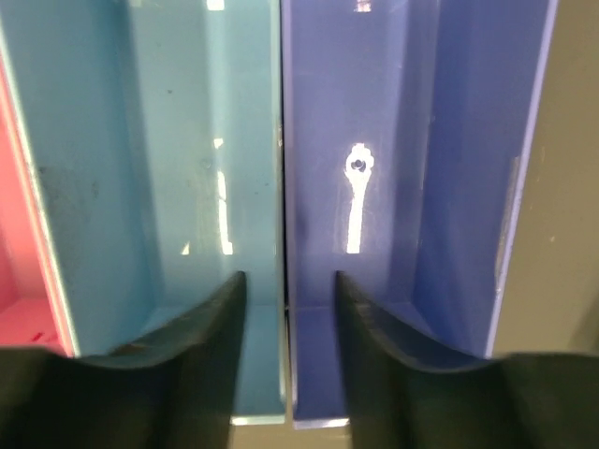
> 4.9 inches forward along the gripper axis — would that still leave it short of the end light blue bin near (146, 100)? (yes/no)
no
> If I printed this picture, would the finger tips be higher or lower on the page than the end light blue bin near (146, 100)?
lower
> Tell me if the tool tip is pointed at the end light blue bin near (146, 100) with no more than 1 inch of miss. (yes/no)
no
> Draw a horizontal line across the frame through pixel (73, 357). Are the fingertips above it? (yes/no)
yes
